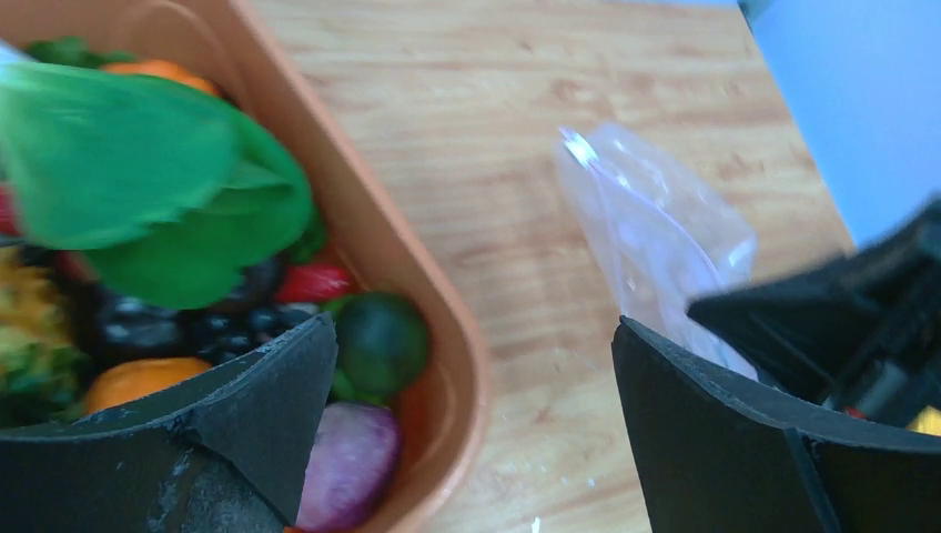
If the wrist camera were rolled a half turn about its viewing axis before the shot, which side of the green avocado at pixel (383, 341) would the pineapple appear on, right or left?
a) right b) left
a
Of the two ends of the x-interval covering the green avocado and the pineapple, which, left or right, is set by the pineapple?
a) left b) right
a
